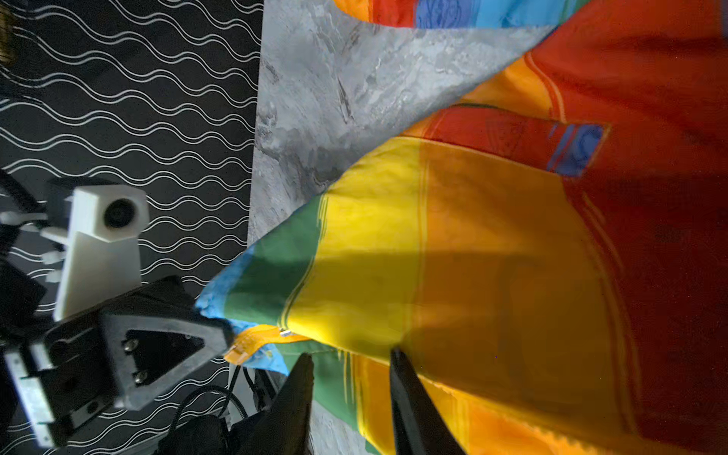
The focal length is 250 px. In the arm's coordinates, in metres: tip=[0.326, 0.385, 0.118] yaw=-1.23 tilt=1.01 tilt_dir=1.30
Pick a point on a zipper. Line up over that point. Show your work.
Zipper: pixel (252, 342)
Where the gripper would land: (374, 355)
Offset right in the picture ~ -0.077 m
Offset up in the picture ~ -0.013 m, ignoring height (the point only appears above the landing spot because of the viewpoint)
Picture right, in the arm's axes = (cos(yaw), sin(yaw)) = (cos(-1.23), sin(-1.23)) = (0.334, -0.942)
Picture up, in the arm's axes = (-sin(yaw), cos(yaw)) = (0.942, 0.334)
Move = offset right * picture right + offset up * picture up = -0.077 * (0.334, -0.942) + (-0.013) * (0.942, 0.334) = (-0.038, 0.068) m
New position = tip + move = (0.326, 0.385) + (-0.038, 0.068) = (0.288, 0.453) m
Length of the move = sqrt((-0.038)**2 + 0.068**2) = 0.078 m
Lined up already (within 0.02 m)? 0.078 >= 0.02, so no
